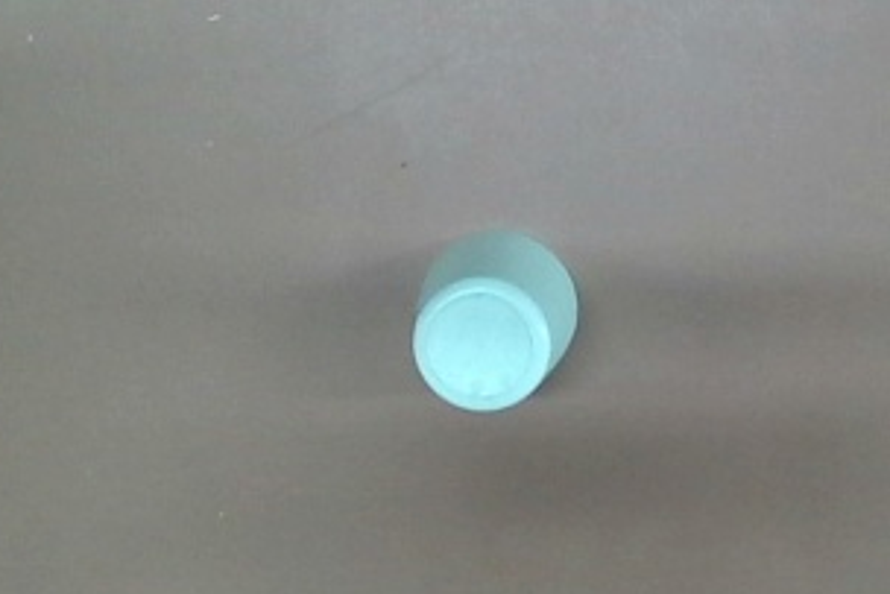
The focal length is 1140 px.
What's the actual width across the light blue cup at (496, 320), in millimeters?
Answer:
65 mm
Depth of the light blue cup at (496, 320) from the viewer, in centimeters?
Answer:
46.1 cm
